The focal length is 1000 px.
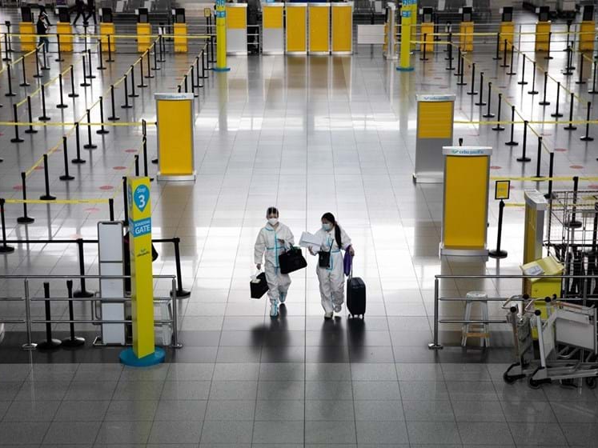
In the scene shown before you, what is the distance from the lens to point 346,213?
1483 cm

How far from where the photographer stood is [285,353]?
9961 millimetres

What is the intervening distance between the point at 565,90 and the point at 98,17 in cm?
2294

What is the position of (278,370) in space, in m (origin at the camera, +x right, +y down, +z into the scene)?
(-0.20, 1.40, 9.57)

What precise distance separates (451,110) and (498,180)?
3.03 metres

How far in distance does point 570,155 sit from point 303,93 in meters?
8.58

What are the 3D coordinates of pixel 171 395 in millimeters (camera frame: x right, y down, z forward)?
(-1153, 1555, 9050)

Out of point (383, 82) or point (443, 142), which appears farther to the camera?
point (383, 82)

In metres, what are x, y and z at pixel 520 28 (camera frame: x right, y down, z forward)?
(8.21, -7.25, 36.95)

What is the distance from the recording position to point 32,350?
396 inches

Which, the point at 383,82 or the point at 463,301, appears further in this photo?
the point at 383,82

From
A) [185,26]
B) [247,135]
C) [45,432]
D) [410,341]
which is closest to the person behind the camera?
[45,432]

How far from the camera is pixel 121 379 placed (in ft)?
30.8

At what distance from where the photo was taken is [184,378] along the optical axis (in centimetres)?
939

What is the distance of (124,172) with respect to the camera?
1727 cm

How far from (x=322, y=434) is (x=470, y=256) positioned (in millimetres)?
5322

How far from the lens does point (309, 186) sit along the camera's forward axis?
1628cm

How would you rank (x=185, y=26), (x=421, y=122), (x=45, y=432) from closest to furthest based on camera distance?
(x=45, y=432) → (x=421, y=122) → (x=185, y=26)

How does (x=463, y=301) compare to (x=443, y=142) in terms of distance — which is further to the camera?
(x=443, y=142)

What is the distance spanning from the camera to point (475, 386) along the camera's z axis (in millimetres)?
9230

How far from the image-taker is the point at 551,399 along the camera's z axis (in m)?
8.95

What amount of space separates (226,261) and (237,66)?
17.9 m

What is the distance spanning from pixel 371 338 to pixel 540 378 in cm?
192
